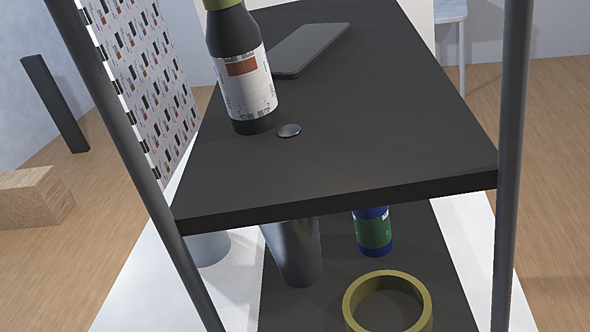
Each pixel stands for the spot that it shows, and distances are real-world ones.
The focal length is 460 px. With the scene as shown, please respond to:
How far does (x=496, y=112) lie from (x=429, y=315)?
2141mm

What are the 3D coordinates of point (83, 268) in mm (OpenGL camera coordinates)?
(-920, -445, -2002)

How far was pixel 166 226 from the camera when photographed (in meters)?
0.31

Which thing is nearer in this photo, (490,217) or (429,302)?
(429,302)

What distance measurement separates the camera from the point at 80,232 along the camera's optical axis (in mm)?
2230

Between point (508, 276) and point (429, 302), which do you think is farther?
point (429, 302)

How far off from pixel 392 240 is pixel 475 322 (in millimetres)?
145

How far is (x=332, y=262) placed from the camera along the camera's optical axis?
573 millimetres

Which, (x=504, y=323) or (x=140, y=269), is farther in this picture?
(x=140, y=269)

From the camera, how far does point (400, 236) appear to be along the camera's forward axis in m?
0.59

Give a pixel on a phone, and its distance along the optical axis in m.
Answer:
(304, 49), 0.521 m

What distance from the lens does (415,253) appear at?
556mm

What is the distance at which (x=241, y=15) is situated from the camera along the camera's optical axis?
0.35m

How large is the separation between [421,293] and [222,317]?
237mm

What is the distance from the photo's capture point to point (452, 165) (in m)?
0.30

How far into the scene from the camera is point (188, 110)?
93.58 inches

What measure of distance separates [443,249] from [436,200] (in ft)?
0.37

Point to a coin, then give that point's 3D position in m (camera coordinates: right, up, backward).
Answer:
(289,131), at (-0.005, 0.029, -0.383)

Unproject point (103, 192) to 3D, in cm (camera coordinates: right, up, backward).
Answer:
(-103.7, -14.5, -249.7)
